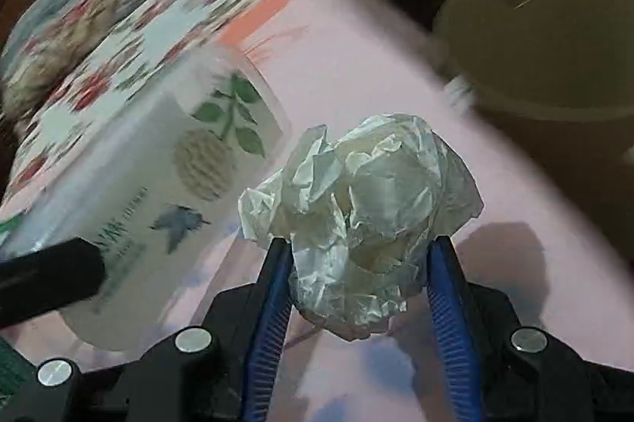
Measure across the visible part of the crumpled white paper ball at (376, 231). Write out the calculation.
Actual size ≈ 4.6 cm
Endpoints: (294, 148), (425, 281)
Apparent size = √((425 − 294)² + (281 − 148)²) = 187 px
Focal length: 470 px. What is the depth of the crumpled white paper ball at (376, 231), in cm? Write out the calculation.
Distance = focal length × actual size ÷ apparent size = 470 × 4.6 ÷ 187 = 11.6 cm
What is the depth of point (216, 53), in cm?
17.7
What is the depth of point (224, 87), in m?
0.174
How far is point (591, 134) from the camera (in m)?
0.208
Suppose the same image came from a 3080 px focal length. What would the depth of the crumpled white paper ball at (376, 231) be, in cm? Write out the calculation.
Distance = focal length × actual size ÷ apparent size = 3080 × 4.6 ÷ 187 = 75.8 cm
